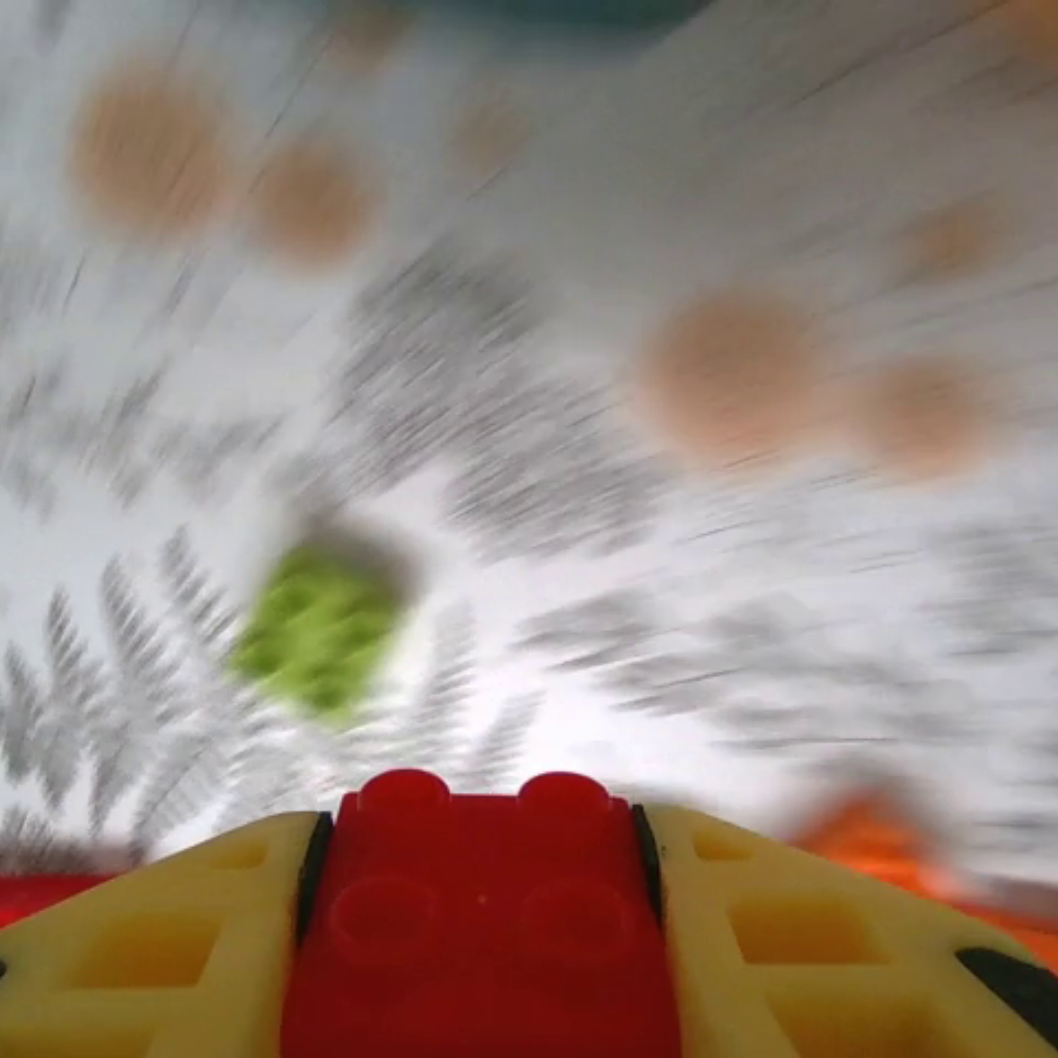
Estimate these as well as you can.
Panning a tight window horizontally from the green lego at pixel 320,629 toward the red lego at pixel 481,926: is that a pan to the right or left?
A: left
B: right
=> B
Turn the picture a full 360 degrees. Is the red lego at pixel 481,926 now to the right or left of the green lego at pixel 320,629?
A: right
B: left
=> A
